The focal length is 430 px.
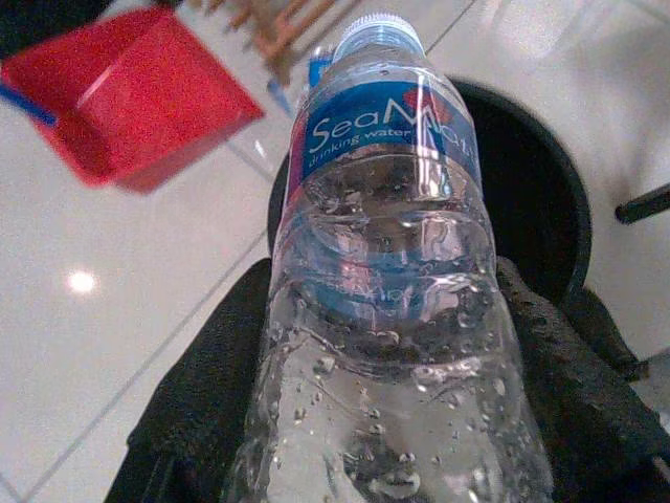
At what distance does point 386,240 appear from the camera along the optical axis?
8.1cm

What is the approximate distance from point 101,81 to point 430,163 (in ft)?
2.413

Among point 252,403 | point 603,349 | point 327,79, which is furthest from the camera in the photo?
point 603,349

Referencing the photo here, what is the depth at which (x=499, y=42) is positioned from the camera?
2.096 feet

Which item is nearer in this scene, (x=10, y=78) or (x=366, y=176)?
(x=366, y=176)

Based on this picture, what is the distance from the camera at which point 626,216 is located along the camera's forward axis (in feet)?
1.871

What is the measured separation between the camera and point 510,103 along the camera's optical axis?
0.331 meters

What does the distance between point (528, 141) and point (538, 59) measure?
382mm

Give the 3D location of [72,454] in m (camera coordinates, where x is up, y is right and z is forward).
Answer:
(-0.294, -0.386, 0.610)

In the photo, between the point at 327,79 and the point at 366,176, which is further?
the point at 327,79

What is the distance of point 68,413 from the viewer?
2.026 ft

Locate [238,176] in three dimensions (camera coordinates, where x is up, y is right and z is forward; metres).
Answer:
(0.113, -0.152, 0.641)

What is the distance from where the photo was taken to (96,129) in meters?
0.653

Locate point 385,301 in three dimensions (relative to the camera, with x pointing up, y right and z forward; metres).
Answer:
(-0.009, 0.008, 0.075)

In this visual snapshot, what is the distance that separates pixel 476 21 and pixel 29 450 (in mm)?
923

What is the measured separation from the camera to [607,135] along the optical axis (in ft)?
1.994

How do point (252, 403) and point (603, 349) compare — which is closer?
point (252, 403)

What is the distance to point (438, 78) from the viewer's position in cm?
11.5

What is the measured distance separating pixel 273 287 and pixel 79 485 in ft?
2.346

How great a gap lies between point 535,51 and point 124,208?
66.8cm

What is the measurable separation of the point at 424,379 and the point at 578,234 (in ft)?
0.993

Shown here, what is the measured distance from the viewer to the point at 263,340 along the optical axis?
0.073 meters

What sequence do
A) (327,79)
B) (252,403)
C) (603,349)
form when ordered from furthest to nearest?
(603,349), (327,79), (252,403)
